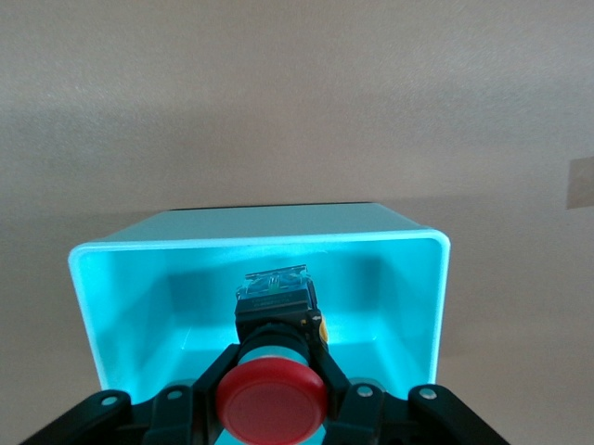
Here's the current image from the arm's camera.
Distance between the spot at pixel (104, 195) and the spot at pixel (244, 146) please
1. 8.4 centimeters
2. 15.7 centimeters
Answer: 1
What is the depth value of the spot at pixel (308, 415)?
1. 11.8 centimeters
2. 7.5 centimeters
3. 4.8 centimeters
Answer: 1
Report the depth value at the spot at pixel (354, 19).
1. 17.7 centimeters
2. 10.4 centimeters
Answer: 1
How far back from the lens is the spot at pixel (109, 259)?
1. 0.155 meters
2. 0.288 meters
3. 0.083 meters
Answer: 1
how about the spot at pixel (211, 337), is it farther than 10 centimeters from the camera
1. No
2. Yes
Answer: 2
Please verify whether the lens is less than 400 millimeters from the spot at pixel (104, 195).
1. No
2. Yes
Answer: 2
